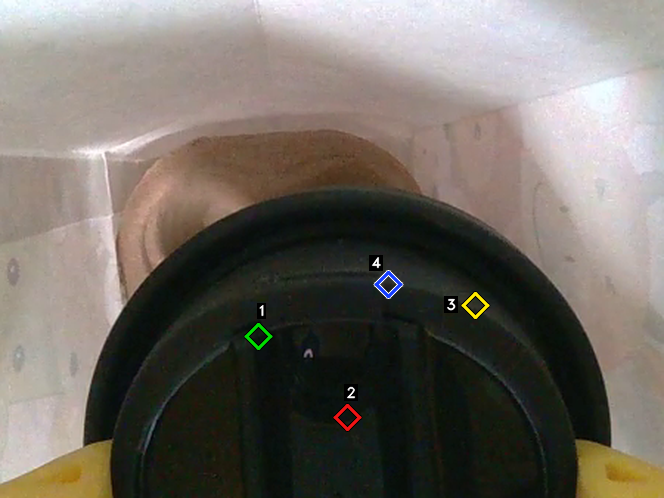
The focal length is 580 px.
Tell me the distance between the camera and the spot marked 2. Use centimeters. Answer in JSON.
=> {"result_cm": 8.1}
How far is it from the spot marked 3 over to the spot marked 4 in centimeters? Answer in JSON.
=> {"result_cm": 1.3}
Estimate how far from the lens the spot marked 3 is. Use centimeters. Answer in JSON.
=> {"result_cm": 7.9}
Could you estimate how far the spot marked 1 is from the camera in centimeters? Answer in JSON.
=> {"result_cm": 7.8}
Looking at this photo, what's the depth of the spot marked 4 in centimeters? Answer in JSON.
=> {"result_cm": 7.6}
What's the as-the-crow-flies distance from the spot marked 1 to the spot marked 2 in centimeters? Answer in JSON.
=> {"result_cm": 1.7}
